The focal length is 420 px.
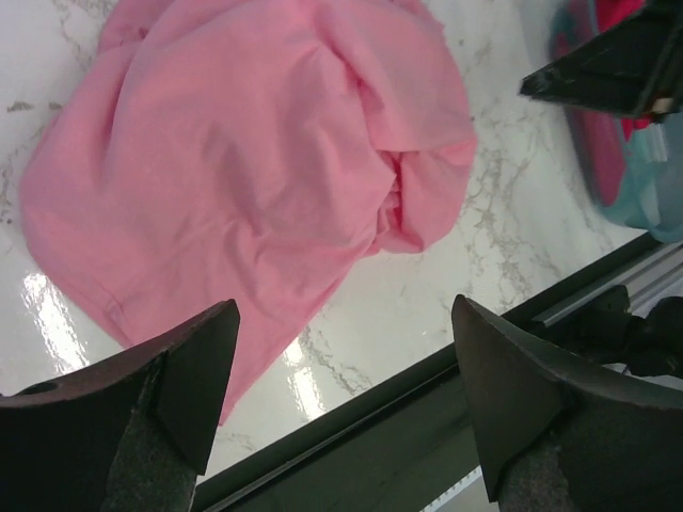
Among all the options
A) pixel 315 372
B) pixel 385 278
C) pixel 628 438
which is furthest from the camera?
pixel 385 278

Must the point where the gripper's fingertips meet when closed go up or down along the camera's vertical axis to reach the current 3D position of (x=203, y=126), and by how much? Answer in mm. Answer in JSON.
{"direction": "up", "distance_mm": 114}

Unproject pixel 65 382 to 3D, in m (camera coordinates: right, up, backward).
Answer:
(-0.053, -0.024, -0.078)

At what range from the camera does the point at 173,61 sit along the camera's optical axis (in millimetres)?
282

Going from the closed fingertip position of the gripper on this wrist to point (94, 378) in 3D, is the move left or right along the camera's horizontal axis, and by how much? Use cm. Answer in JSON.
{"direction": "left", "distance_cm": 4.7}

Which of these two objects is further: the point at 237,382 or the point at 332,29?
the point at 237,382

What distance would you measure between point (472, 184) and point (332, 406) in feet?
0.923

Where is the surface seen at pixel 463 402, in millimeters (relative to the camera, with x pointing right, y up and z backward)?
(129, -162, -464)

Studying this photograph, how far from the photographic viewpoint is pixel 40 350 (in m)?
0.286

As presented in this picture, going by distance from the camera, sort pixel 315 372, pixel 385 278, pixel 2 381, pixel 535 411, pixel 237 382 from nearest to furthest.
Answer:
pixel 535 411, pixel 2 381, pixel 237 382, pixel 315 372, pixel 385 278

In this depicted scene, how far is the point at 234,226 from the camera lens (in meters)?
0.344

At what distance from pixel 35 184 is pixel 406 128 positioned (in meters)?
0.262

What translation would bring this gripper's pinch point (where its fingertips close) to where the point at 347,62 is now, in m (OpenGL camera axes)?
(0.002, 0.158, -0.147)

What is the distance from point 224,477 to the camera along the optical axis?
347 mm

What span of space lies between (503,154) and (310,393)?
1.133 ft

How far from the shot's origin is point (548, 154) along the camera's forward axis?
20.78 inches

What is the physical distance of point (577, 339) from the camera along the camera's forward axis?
543mm

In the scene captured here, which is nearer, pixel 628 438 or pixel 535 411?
pixel 628 438

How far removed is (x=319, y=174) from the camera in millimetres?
306

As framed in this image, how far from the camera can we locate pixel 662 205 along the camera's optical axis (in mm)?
596

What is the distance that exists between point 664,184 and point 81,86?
0.728 meters

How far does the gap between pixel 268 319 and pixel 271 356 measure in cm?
3.3

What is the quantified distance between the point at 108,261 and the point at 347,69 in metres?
0.222

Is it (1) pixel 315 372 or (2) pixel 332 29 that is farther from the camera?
(1) pixel 315 372

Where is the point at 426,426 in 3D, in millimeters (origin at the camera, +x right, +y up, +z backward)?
(83, -178, -440)

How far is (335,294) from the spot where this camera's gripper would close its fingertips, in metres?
0.243

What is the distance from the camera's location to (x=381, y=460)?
1.357 feet
